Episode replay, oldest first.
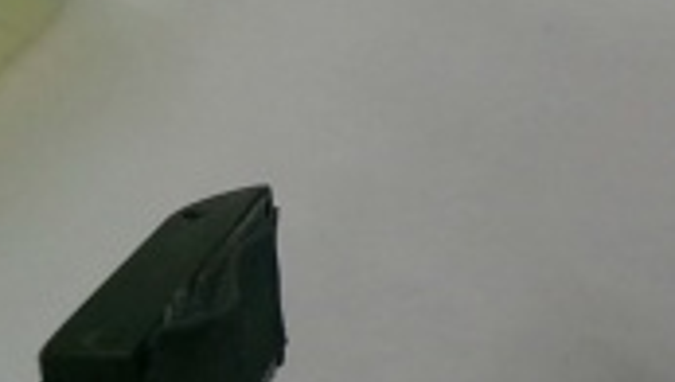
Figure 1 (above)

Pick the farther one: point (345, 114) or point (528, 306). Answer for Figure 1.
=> point (345, 114)
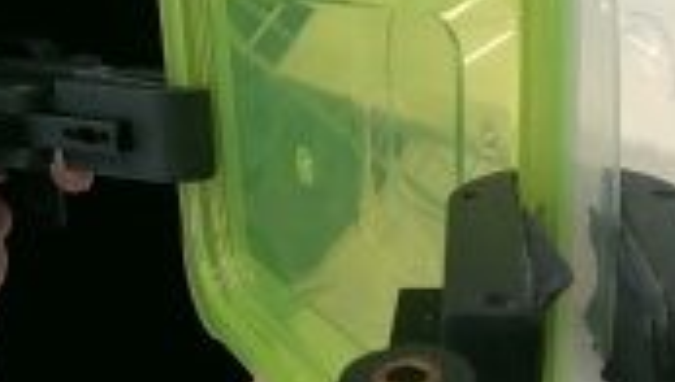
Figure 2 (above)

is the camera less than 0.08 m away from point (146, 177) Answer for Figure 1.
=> No.
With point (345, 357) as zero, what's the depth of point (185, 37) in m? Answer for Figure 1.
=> 0.048
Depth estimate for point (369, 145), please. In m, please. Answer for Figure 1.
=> 0.169
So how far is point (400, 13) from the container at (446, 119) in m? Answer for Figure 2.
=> 0.024
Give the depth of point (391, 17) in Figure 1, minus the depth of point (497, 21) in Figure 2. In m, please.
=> 0.030
